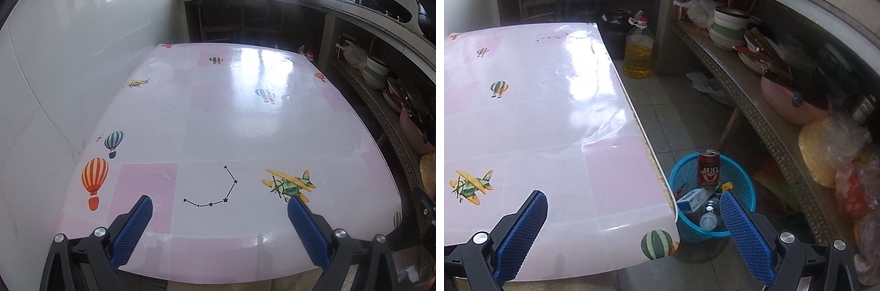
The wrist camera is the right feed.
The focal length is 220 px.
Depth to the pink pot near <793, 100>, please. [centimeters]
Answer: Approximately 36.6 centimeters
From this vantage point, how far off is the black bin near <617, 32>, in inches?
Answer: Approximately 44.3 inches
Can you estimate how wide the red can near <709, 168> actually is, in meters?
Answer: Approximately 0.061 meters
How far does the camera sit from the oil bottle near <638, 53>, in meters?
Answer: Approximately 1.075 meters
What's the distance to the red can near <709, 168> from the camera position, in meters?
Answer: Approximately 0.522 meters
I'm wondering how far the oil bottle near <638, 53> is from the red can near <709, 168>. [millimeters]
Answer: Approximately 776 millimeters
